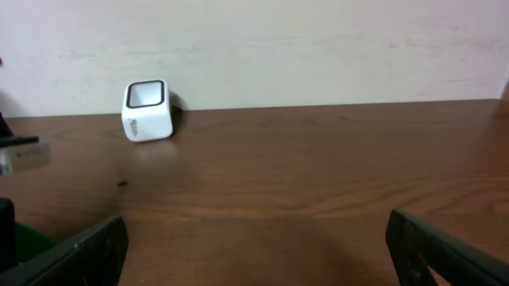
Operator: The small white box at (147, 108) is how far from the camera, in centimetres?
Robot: 47.1 centimetres
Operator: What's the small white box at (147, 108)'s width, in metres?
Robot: 0.087 metres
